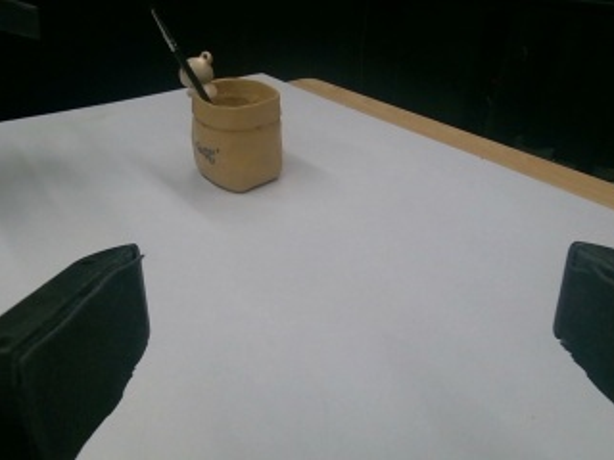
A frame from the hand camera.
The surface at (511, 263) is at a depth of 29.2 centimeters.
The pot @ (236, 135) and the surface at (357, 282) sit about 15.5 centimeters from each other.
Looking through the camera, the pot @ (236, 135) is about 33.5 centimeters away.
